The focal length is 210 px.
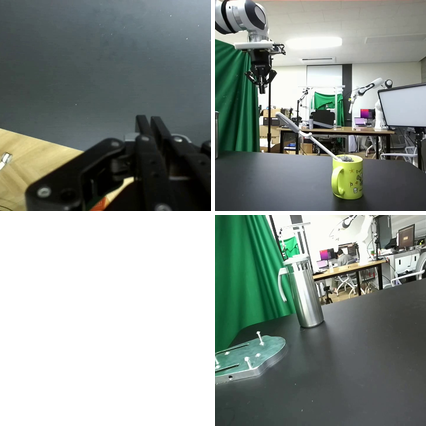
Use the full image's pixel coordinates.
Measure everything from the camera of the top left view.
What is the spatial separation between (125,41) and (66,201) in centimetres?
40.1

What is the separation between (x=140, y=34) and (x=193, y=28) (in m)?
0.10

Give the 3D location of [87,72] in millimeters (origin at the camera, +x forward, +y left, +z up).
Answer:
(480, 39, 73)

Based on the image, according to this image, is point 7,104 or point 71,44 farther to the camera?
point 7,104

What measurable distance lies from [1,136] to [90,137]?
1.20 meters

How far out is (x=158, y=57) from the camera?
1.478ft

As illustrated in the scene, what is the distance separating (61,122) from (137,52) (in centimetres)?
25.1

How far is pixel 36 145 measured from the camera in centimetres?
152.3

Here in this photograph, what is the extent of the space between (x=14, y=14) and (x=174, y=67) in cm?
34.9

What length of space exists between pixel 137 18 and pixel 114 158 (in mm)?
375

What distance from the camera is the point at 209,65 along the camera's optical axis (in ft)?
1.46

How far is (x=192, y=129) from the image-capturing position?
510 millimetres

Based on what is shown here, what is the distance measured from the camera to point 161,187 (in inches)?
3.11

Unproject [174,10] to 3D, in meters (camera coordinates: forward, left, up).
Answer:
(0.412, -0.134, 0.183)

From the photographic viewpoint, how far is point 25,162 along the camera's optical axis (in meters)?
1.59

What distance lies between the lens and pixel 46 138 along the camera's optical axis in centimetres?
56.5

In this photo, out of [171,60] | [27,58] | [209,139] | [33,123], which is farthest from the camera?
[33,123]

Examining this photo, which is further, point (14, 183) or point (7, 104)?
point (14, 183)

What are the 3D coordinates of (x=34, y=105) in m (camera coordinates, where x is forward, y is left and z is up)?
(0.529, 0.174, 0.000)

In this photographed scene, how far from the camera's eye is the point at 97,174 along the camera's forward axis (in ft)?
0.34

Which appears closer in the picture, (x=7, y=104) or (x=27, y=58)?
(x=27, y=58)

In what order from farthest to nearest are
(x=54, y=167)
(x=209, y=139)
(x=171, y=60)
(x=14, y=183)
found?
(x=14, y=183) → (x=54, y=167) → (x=209, y=139) → (x=171, y=60)

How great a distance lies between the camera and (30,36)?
460 mm
